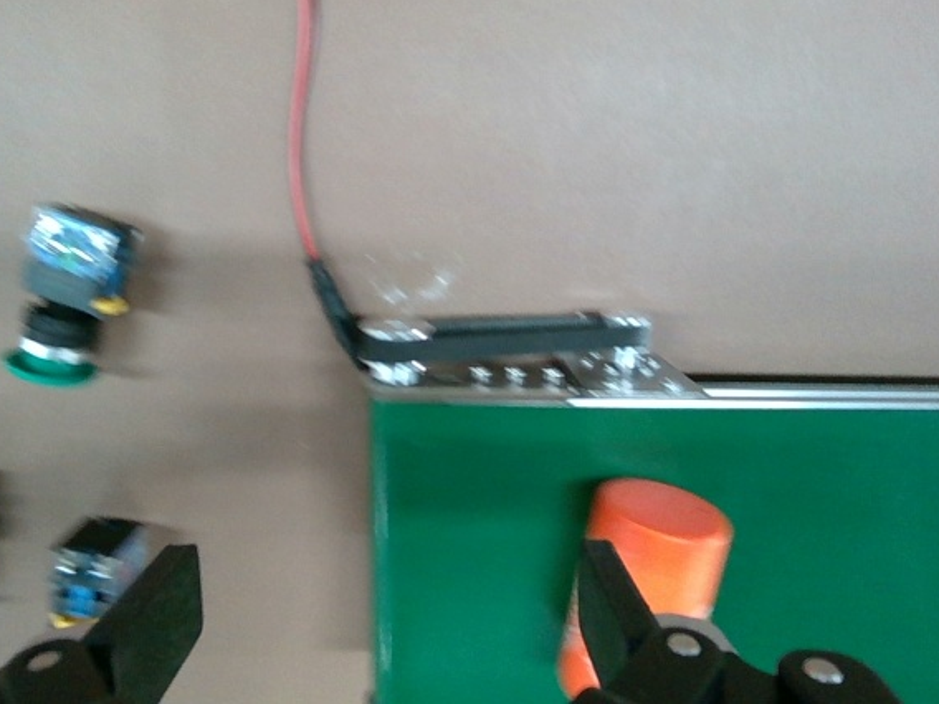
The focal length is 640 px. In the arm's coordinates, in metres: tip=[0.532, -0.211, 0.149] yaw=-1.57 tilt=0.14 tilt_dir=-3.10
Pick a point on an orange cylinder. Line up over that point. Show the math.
Orange cylinder: at (672, 539)
Going straight down, the gripper lands at: (405, 421)
Gap right in the image: about 0.097 m
Gap up in the image: about -0.037 m
Image right, in the arm's axes = (cos(yaw), sin(yaw)) = (cos(-1.57), sin(-1.57)) = (0.001, -1.000)
Image up, in the arm's axes = (-sin(yaw), cos(yaw)) = (1.000, 0.001)
Move = gap right * image right + gap up * image up = 0.097 * (0.001, -1.000) + (-0.037) * (1.000, 0.001) = (-0.037, -0.097) m
Goal = tip + move = (0.532, -0.211) + (-0.037, -0.097) = (0.495, -0.308) m
Distance to move = sqrt((-0.037)^2 + (-0.097)^2) = 0.104 m
Already lined up (within 0.02 m)? 0.104 >= 0.02, so no
